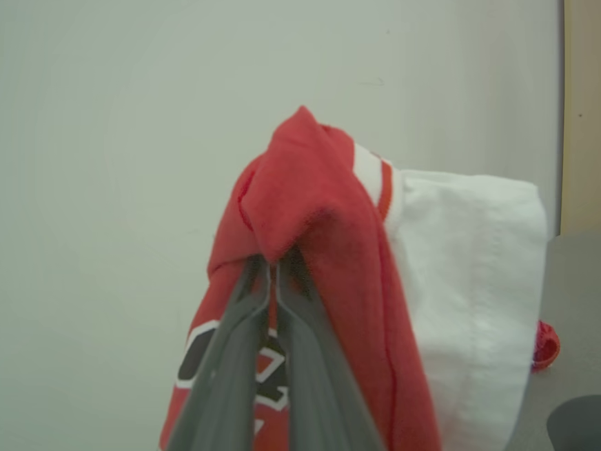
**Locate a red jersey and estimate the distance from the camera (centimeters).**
(324,212), 9 centimetres

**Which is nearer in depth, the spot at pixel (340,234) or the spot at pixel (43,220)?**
The spot at pixel (340,234)

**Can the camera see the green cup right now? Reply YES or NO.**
NO

